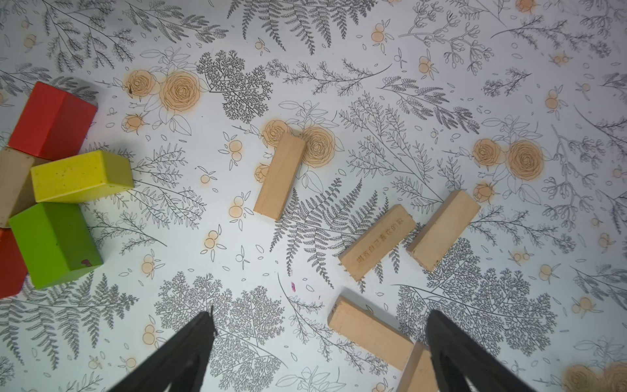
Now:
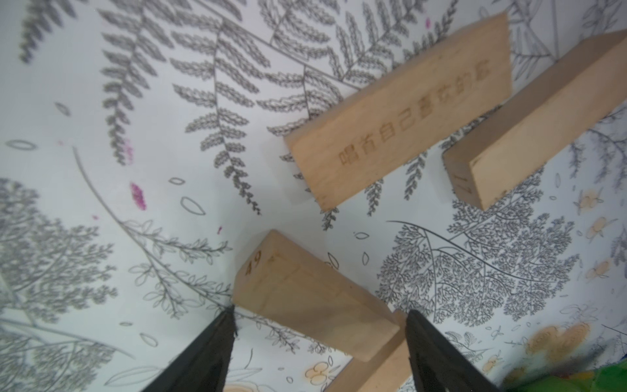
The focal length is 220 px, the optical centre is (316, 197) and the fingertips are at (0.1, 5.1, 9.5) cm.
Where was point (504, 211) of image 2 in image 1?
[458, 271]
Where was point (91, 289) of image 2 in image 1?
[276, 327]
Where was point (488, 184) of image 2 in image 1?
[425, 259]
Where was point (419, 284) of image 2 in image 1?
[425, 322]
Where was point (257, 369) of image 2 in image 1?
[343, 384]
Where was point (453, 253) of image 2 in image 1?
[438, 300]
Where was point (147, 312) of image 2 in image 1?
[294, 340]
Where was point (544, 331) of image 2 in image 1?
[573, 369]
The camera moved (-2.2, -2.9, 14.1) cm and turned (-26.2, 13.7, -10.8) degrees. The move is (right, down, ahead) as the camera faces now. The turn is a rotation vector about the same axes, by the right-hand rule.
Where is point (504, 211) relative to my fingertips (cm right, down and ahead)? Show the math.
Match in image 1: (458, 271)
Lens distortion: small
With the camera's turn undone = (458, 271) rotated by (26.2, -13.7, 10.8) degrees = (382, 182)
Disparity in x = 382 - 504 = -122 px
Pixels from centre = 382 - 316 = 66 px
Depth = (focal length × move right - pixels from centre × move ahead) / disparity = (220 × (-2.2) - 66 × 14.1) / (-122) = (-484 - 930.6) / (-122) = -1414.6 / (-122) = 11.6 cm
Right of the camera = (x - centre x) × depth / focal length = (504 - 316) × 11.6 / 220 = 9.9 cm
Down from the camera = (y - centre y) × depth / focal length = (211 - 197) × 11.6 / 220 = 0.7 cm
From the fingertips = (right, down, depth) - fingertips = (9.9, 0.7, 11.6) - (0.1, 5.1, 9.5) = (9.8, -4.4, 2.1) cm
Between the fingers? no
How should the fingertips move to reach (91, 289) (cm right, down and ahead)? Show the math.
Match in image 1: (276, 327)
Lens distortion: small
With the camera's turn undone = (276, 327) rotated by (26.2, -13.7, 10.8) degrees = (214, 205)
Disparity in x = 214 - 91 = 123 px
Pixels from centre = 214 - 316 = -102 px
Depth = (focal length × move right - pixels from centre × move ahead) / disparity = (220 × (-2.2) - (-102) × 14.1) / 123 = (-484 - (-1438.2)) / 123 = 954.2 / 123 = 7.8 cm
Right of the camera ≈ -8.0 cm
Down from the camera ≈ 3.0 cm
From the fingertips = (right, down, depth) - fingertips = (-8.0, 3.0, 7.8) - (0.1, 5.1, 9.5) = (-8.1, -2.1, -1.7) cm
Between the fingers? no
